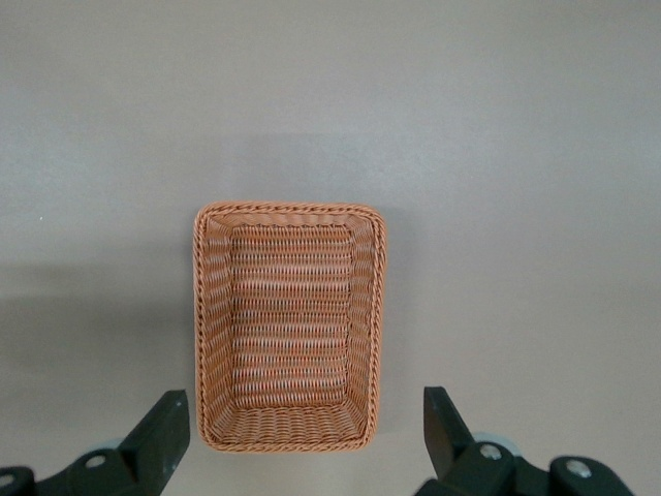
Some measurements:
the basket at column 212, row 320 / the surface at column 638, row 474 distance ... 28.2 inches
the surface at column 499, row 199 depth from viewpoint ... 22.6 inches
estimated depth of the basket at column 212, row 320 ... 21.2 inches
